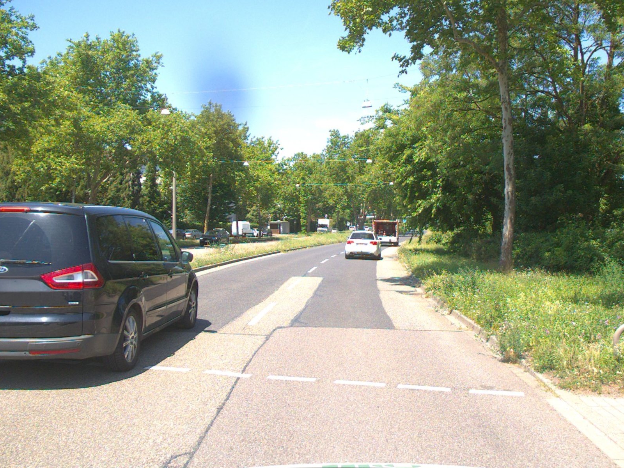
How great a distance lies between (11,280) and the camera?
16.4 feet

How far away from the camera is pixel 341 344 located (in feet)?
26.3

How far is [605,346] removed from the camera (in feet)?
20.9

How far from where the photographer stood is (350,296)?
536 inches

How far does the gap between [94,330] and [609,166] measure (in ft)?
76.7

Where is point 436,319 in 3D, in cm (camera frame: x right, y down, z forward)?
(205, 135, 1035)

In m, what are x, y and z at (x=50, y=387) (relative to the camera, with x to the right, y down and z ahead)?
(-2.33, 1.31, 5.72)

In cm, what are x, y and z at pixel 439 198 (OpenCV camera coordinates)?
(581, -156, 2852)

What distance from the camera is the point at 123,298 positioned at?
631 cm

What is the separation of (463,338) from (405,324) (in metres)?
1.42

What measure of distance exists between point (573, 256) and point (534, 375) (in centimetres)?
1295

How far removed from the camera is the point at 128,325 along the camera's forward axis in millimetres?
6501

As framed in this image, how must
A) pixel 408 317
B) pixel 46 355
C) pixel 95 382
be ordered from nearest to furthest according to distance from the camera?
pixel 46 355, pixel 95 382, pixel 408 317

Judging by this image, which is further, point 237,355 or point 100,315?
point 237,355

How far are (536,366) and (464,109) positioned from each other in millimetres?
23086

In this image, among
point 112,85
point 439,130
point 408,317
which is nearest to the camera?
point 408,317

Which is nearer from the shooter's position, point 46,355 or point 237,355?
point 46,355

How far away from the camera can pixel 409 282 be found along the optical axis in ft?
57.5

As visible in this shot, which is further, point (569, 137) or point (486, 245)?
point (486, 245)

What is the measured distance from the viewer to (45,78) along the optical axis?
105ft

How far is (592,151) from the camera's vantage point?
794 inches

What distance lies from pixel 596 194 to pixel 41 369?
23.0 meters

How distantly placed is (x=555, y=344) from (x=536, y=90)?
20.6m
